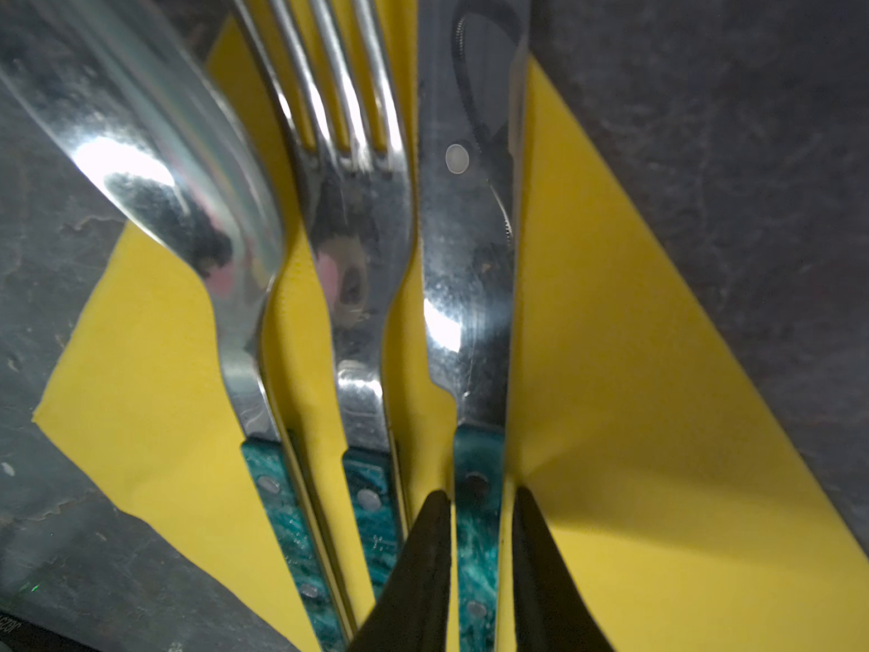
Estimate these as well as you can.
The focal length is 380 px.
A crop window is centered on the silver metal spoon @ (207, 209). To re-center it on the knife @ (474, 16), which way should it slide, left or right?
(A) left
(B) right
(B) right
In a right-to-left scan of the image, is the silver metal spoon @ (207, 209) met after or before the midpoint?
(A) after
(B) before
(A) after
